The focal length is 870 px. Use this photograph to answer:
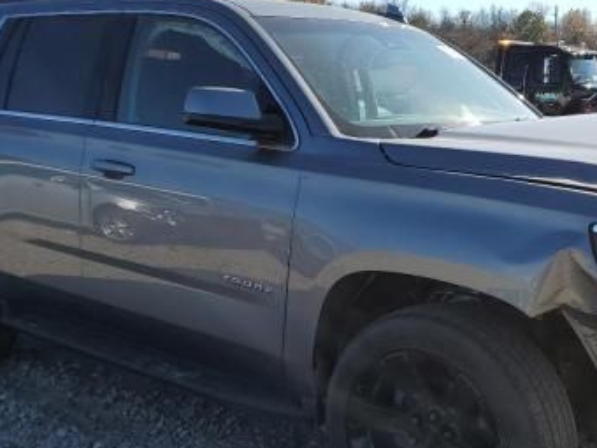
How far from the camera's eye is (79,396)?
4476 mm

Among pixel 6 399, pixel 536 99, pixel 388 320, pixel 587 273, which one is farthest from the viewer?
pixel 536 99

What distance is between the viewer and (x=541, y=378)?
105 inches

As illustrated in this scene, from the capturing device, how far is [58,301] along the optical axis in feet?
13.9

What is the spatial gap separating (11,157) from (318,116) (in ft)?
5.91

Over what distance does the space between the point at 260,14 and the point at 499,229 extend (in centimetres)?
157

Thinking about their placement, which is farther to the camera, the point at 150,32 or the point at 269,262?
the point at 150,32

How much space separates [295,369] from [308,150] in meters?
0.82

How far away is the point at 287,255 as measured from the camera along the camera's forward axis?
10.4ft

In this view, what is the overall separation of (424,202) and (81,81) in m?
1.99

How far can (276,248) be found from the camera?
10.5 feet

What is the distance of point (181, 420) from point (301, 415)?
1107 millimetres

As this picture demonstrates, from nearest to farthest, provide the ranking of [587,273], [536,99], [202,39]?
[587,273] < [202,39] < [536,99]

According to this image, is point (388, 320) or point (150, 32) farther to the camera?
point (150, 32)

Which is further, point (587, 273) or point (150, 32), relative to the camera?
point (150, 32)

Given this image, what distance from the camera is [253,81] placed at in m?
3.48

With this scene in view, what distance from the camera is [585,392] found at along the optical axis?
2.92 metres

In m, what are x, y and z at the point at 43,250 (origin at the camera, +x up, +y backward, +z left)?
(-0.13, -4.20, 1.22)

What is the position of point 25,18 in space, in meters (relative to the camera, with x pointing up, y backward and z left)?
(1.05, -4.54, 1.40)

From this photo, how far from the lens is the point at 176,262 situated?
3546 mm

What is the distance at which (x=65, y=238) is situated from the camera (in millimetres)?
4044

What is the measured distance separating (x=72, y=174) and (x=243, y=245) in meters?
1.08

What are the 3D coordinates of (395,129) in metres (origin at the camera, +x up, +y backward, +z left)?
(0.37, -3.39, -0.38)
